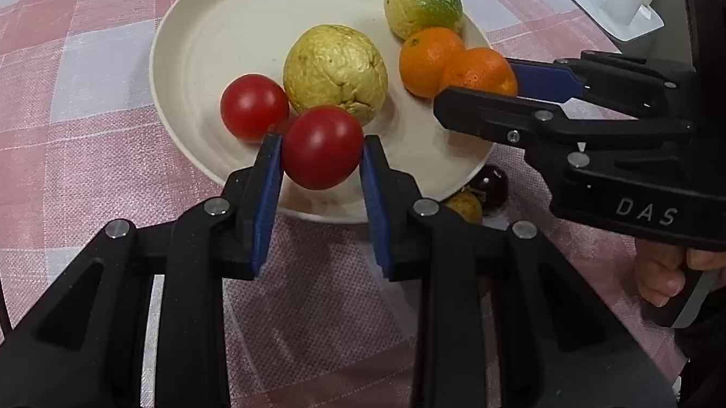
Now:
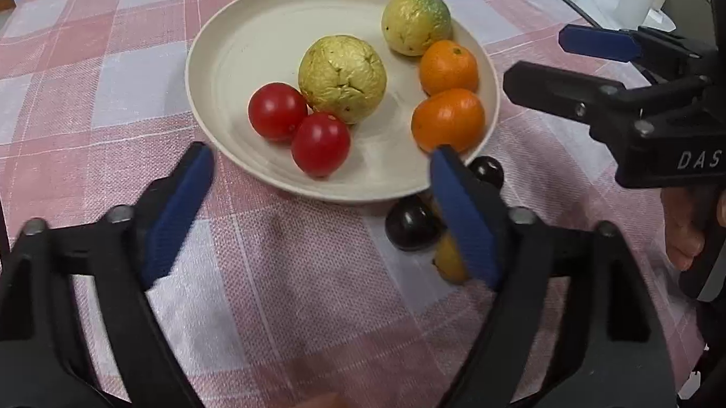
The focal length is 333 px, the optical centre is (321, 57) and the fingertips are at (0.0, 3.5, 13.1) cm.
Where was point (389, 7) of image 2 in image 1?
out of view
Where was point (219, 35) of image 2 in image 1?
[192, 14]
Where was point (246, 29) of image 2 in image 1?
[223, 7]
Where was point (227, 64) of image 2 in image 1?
[200, 48]
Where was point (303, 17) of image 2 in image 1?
out of view
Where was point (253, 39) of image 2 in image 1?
[230, 19]
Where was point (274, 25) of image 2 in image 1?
[254, 3]
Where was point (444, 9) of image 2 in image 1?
out of view
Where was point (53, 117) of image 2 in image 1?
[12, 108]
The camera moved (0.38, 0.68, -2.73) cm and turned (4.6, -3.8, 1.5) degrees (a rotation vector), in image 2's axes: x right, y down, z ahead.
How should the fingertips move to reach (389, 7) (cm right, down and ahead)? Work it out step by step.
Match in image 1: out of view, so can't triangulate
Estimated depth ≈ 22.7 cm
Right of the camera = (x − centre x) × depth ÷ focal length = (389 − 321) × 22.7 ÷ 333 = 4.6 cm
Down from the camera = (y − centre y) × depth ÷ focal length = (7 − 57) × 22.7 ÷ 333 = -3.4 cm
Offset = (right, down, depth) − fingertips = (4.6, -3.4, 22.7) − (0.0, 3.5, 13.1) = (4.6, -6.9, 9.6) cm
Between the fingers? no
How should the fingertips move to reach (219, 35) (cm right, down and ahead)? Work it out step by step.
Match in image 1: (192, 14)
Lens distortion: too large to triangulate
Estimated depth ≈ 22.5 cm
Right of the camera ≈ -7.1 cm
Down from the camera ≈ -1.5 cm
Offset = (right, down, depth) − fingertips = (-7.1, -1.5, 22.5) − (0.0, 3.5, 13.1) = (-7.1, -5.0, 9.4) cm
Between the fingers? no
